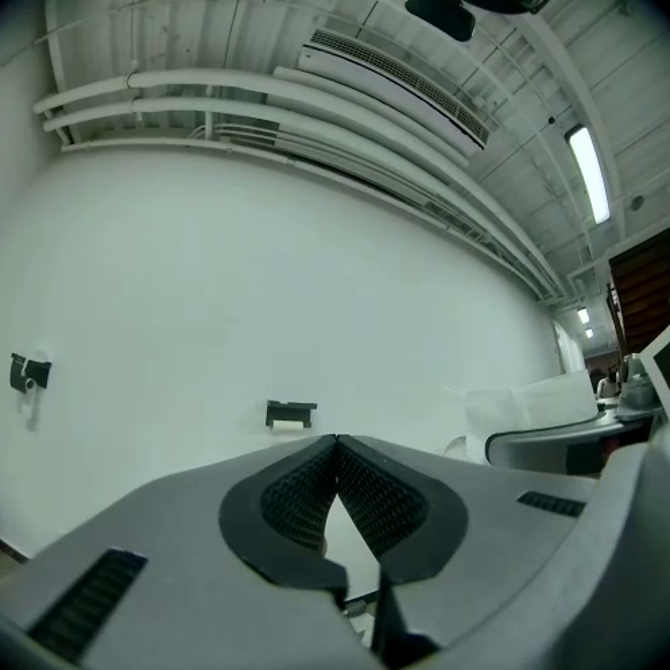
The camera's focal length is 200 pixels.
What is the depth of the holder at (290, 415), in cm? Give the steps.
Real size ~ 17.5 cm
Edges: (266, 414), (310, 414)
Apparent size = 310 - 266 = 44 px
Depth = focal length * real size / apparent size = 200 * 17.5 / 44 = 79.5 cm
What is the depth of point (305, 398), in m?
0.822
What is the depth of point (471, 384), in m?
1.261
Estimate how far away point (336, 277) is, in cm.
105.0
